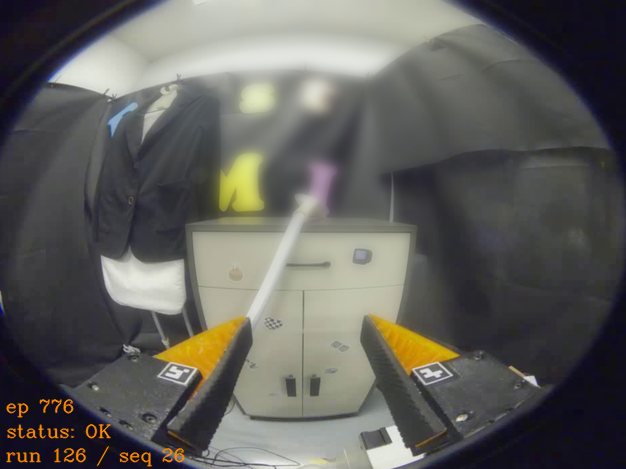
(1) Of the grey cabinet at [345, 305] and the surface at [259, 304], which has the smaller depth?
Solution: the surface at [259, 304]
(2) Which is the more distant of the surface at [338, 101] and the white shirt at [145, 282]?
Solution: the surface at [338, 101]
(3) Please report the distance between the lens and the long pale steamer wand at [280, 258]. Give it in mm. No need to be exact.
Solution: 378 mm
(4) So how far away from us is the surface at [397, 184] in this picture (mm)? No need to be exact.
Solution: 1036 mm
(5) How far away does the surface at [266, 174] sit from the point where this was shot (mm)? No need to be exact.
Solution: 999 mm
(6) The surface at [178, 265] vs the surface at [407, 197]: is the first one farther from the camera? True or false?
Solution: false
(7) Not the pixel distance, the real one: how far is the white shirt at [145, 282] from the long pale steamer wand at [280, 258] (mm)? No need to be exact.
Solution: 448 mm
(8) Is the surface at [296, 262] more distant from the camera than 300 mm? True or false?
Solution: true
